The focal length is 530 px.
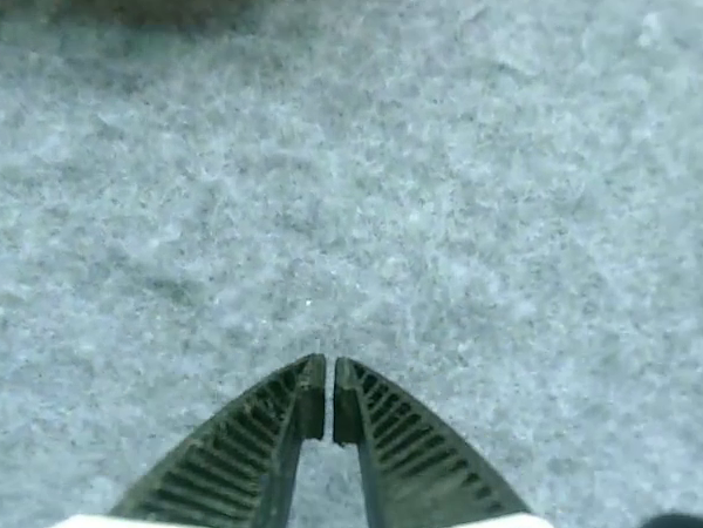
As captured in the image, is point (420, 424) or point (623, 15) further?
point (623, 15)

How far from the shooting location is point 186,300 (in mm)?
145

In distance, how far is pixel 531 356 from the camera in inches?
5.32

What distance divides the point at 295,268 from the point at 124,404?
57 millimetres

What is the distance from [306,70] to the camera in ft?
0.504

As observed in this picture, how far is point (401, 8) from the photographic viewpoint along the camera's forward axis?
15.5 centimetres

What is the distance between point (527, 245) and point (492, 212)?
0.042 feet

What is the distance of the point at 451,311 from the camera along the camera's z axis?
138mm

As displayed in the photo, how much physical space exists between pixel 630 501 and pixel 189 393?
0.114 m

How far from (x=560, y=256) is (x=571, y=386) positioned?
34 millimetres

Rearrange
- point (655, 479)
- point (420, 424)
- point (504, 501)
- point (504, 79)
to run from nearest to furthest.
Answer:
point (504, 501), point (420, 424), point (655, 479), point (504, 79)

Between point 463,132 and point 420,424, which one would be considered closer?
point 420,424

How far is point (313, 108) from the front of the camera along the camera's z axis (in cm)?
15.1

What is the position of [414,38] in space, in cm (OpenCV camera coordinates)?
(1.8, -6.5, 15.3)

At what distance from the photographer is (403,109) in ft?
0.489

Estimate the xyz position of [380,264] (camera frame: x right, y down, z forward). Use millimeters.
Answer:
(8, 0, 142)

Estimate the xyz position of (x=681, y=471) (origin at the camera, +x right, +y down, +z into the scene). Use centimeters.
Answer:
(8.1, 5.1, 12.8)

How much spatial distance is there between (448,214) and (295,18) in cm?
7.4

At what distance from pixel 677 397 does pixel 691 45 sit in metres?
0.097

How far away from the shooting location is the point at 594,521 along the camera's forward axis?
0.418ft

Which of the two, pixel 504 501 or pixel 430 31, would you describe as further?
pixel 430 31

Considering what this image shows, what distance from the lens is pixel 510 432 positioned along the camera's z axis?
0.132 meters

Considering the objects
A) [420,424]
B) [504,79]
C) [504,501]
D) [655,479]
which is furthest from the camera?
[504,79]
